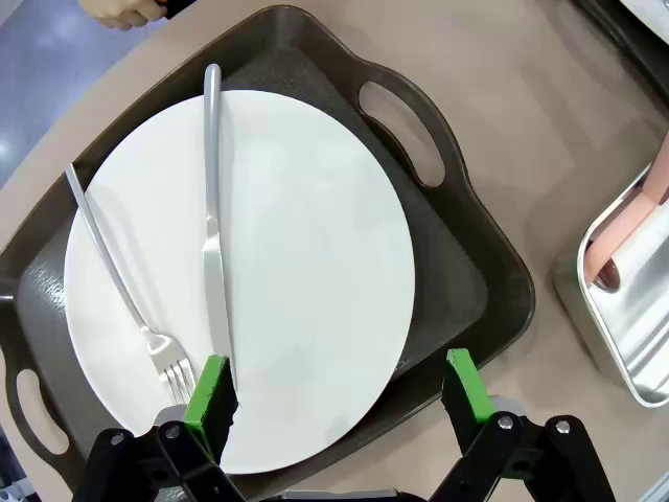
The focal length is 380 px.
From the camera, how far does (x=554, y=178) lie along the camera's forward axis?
0.760ft

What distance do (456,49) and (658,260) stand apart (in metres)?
0.225

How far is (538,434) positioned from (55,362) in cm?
34.8

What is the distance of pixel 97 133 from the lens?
0.912 feet

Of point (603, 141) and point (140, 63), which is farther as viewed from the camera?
point (140, 63)

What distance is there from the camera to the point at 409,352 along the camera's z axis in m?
0.230

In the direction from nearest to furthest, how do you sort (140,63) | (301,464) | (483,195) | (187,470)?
(187,470), (301,464), (483,195), (140,63)

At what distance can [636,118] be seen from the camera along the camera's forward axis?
227 mm

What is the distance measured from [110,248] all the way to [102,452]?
20.2 cm

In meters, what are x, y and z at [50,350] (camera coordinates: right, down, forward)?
(-0.248, 0.082, 0.262)

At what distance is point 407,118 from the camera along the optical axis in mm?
248

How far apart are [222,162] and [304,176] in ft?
0.191

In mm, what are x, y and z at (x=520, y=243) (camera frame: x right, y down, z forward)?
(123, -9, 230)

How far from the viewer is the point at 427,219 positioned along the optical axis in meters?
0.238

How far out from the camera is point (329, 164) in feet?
0.748

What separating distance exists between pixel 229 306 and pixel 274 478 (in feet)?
0.381

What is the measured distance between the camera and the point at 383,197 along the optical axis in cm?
22.0

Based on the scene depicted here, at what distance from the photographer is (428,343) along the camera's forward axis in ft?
0.752

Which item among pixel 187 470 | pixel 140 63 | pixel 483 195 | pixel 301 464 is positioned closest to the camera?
pixel 187 470

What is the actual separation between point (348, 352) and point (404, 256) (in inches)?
2.54

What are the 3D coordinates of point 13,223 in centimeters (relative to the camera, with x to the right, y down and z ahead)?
(-32.3, -3.4, 28.4)

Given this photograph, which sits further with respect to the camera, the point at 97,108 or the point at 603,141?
the point at 97,108

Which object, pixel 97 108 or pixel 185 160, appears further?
pixel 97 108
